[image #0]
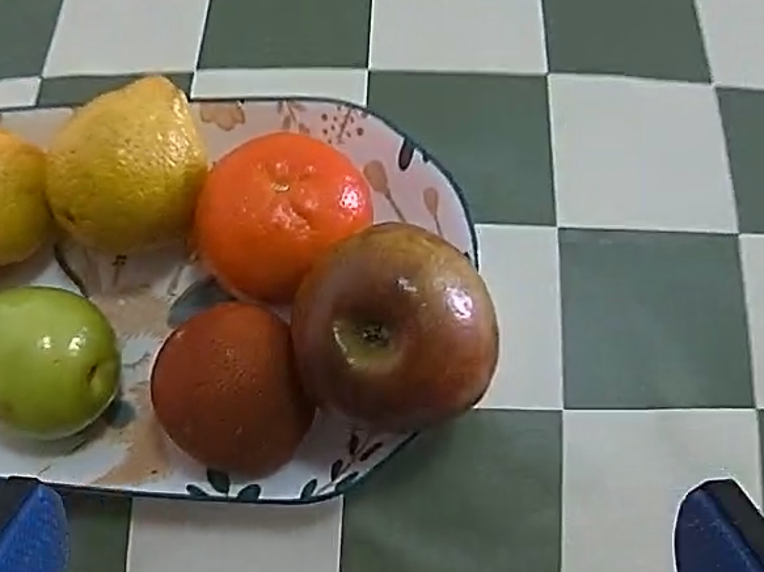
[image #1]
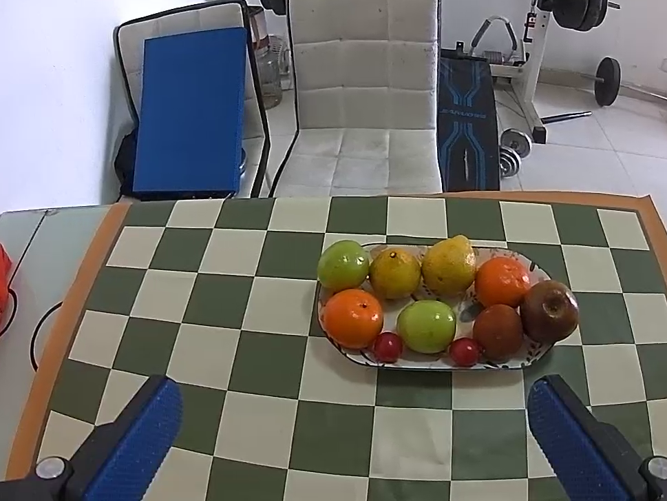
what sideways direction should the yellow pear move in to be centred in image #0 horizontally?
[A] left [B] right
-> B
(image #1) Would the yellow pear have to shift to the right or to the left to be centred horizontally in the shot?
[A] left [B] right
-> A
